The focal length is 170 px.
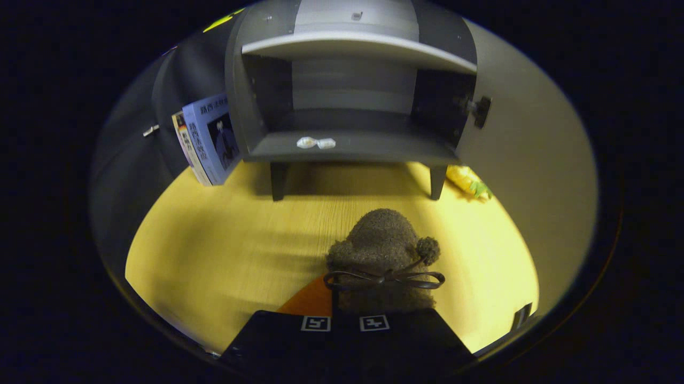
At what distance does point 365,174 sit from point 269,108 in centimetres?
25.9

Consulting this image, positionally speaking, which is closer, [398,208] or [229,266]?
[229,266]

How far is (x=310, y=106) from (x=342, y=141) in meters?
0.308

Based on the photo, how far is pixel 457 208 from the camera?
31.9 cm

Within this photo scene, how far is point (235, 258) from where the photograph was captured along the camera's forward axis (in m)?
0.230

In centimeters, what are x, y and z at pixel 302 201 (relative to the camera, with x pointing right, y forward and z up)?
(-8.1, 32.2, -0.6)

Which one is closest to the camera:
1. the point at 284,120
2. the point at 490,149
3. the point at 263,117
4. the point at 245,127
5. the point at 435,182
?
the point at 490,149

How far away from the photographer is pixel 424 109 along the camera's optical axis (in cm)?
35.1

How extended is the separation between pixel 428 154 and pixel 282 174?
250 mm

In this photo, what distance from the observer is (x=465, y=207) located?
0.320 meters

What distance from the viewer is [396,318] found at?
0.065 m

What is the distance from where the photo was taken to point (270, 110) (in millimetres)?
276

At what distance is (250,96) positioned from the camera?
186 mm

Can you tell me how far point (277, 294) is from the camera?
0.196 meters

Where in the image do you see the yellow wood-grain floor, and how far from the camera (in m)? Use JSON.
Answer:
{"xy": [214, 245], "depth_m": 0.240}

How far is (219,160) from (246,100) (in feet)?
0.799

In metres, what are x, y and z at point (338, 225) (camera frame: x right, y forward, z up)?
(-0.012, 0.286, -0.051)

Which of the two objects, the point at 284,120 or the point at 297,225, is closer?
the point at 297,225
